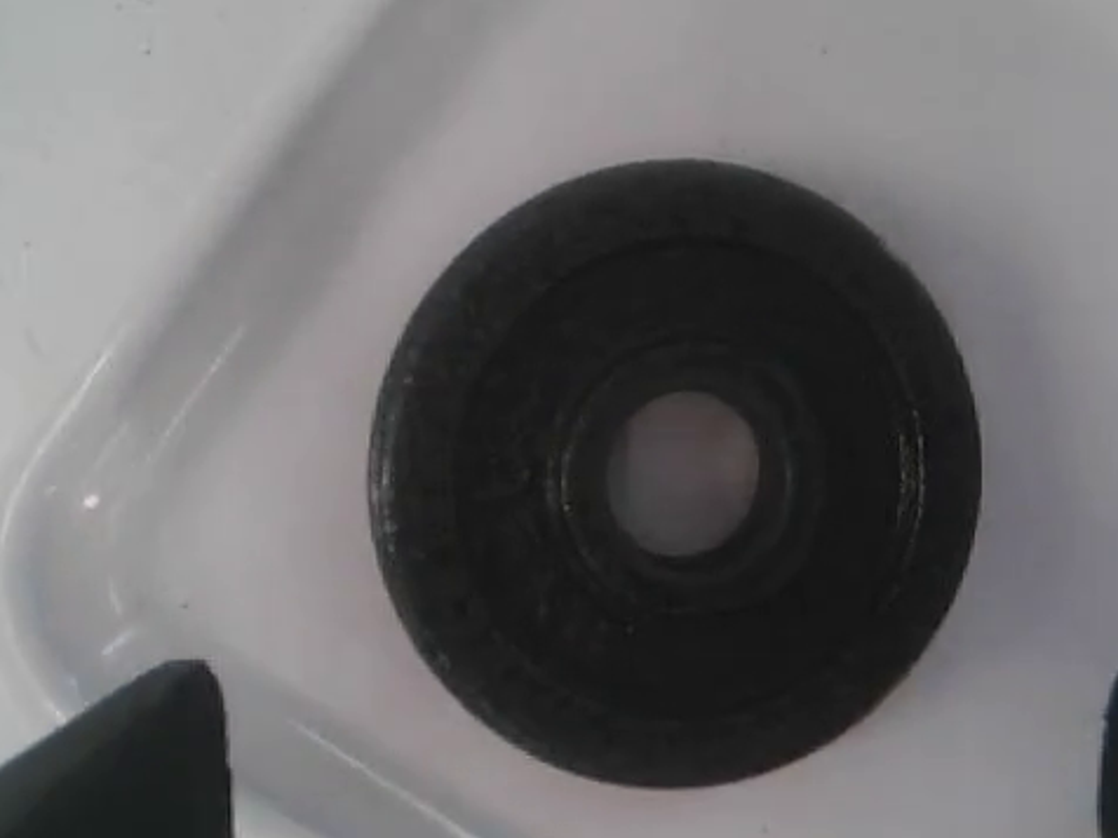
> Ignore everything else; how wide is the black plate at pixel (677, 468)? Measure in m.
My estimate is 0.093 m.
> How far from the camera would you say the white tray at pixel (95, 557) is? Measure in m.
About 0.170 m from the camera.
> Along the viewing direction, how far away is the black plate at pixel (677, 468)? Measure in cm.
Depth: 18.2 cm.
